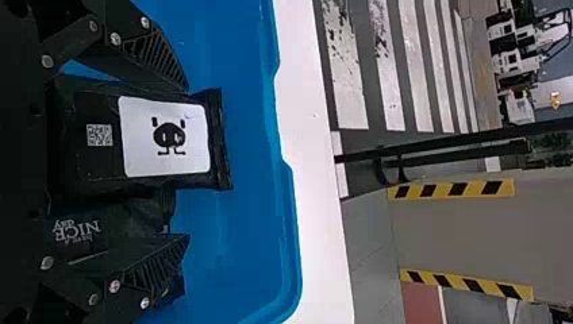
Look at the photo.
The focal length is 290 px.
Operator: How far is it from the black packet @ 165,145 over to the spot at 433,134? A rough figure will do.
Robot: 3.6 m
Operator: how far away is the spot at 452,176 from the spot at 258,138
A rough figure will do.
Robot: 2.4 m
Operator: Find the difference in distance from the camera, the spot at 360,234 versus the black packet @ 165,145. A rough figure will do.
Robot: 1.7 m
